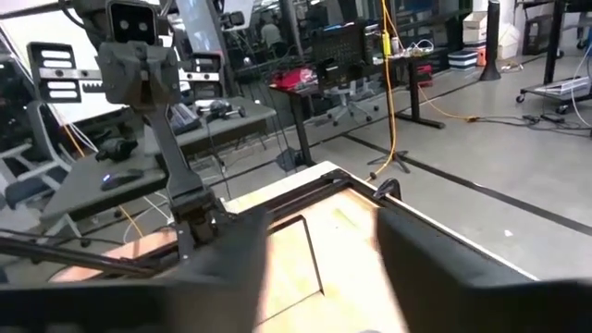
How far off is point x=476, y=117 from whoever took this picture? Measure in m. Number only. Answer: 3.14
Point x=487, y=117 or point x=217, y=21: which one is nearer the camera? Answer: point x=217, y=21
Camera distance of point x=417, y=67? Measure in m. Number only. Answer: 3.10
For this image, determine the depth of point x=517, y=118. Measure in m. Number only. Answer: 2.90
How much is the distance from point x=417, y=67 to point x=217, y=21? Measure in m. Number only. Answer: 2.64
